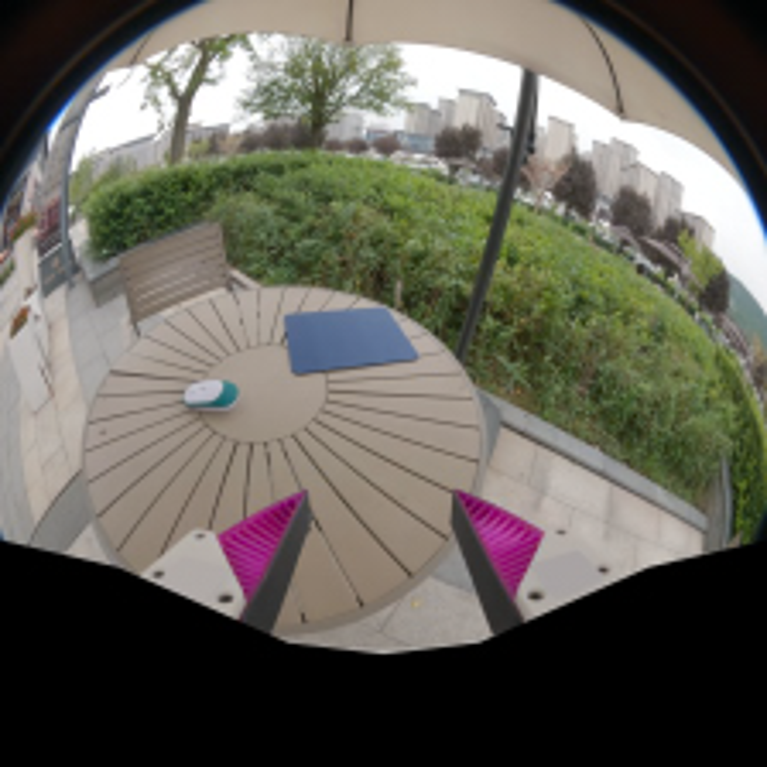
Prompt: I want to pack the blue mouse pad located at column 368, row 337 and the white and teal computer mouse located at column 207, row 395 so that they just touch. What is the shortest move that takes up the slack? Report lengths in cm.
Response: 11.3

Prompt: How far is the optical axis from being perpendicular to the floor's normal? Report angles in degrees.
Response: 43

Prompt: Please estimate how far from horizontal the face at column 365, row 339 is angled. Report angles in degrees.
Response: 1

